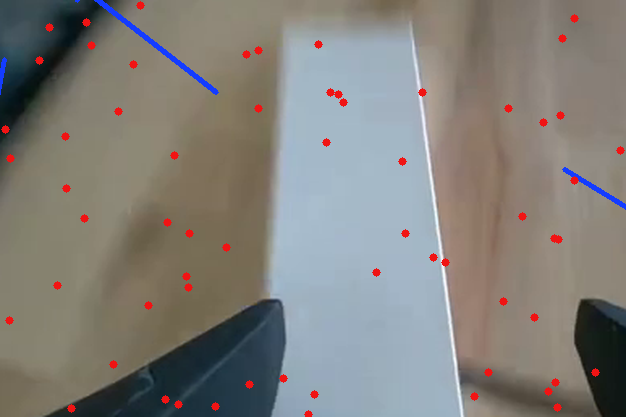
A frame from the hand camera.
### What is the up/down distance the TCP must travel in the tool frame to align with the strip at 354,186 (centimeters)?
Moving 1.3cm up aligns it.

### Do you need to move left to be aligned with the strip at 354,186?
yes

